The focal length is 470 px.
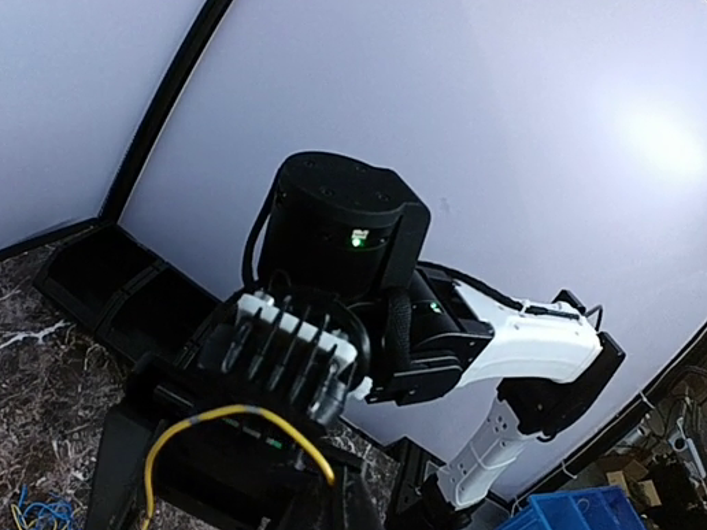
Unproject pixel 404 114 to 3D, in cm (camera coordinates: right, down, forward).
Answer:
(8.1, -23.0, 69.5)

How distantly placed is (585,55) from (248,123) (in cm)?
55.7

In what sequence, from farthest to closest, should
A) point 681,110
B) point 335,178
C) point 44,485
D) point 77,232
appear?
point 77,232
point 681,110
point 44,485
point 335,178

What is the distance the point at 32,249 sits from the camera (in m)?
0.628

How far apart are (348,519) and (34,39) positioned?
601 mm

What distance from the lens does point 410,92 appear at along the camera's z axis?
68.2 cm

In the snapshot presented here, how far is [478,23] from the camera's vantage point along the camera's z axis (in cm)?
62.7

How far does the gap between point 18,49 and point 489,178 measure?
2.213ft

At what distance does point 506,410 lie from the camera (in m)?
0.475

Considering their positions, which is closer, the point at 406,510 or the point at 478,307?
the point at 478,307

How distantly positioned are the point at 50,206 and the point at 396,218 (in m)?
0.701

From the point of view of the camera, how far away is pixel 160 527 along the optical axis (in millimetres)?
444

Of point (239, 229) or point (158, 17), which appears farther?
point (239, 229)

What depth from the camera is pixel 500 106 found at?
65.8cm

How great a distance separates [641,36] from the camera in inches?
22.48

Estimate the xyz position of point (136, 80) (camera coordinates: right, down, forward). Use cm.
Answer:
(-35.3, -30.2, 67.0)

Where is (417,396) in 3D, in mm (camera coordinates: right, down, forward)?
(37, 76, 263)

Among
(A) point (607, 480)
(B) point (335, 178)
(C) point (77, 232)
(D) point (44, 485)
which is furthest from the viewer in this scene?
(A) point (607, 480)

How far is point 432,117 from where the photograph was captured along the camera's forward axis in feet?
2.250

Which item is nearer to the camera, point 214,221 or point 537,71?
point 537,71

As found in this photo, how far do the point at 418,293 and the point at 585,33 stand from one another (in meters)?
0.571

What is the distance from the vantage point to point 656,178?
2.071 feet

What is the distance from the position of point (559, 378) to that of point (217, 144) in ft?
2.140
